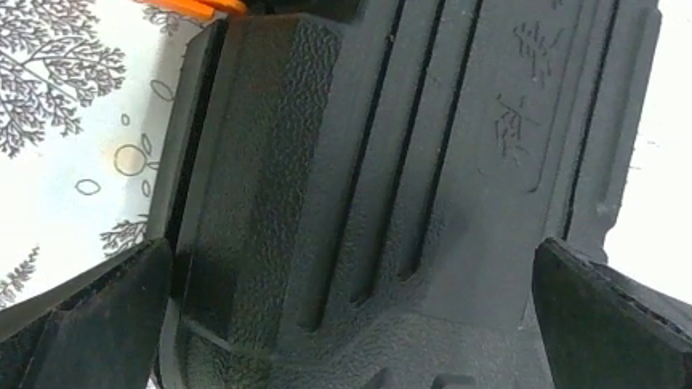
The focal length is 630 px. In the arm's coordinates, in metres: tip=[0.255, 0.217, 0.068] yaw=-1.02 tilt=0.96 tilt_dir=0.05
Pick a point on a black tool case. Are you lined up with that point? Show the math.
Black tool case: at (420, 106)
Spot straight below the gripper: (350, 255)
Error right in the picture ≈ 0.013 m
Error up in the picture ≈ 0.035 m
Picture right, in the arm's axes = (cos(yaw), sin(yaw)) = (cos(-1.02), sin(-1.02)) = (0.523, -0.852)
Picture up, in the arm's axes = (-sin(yaw), cos(yaw)) = (0.852, 0.523)
Move = error right * picture right + error up * picture up = 0.013 * (0.523, -0.852) + 0.035 * (0.852, 0.523) = (0.037, 0.007) m
Target = tip + move = (0.255, 0.217) + (0.037, 0.007) = (0.292, 0.224) m
Distance to move = sqrt(0.037^2 + 0.007^2) = 0.038 m
Lined up (within 0.02 m)? 0.038 >= 0.02, so no
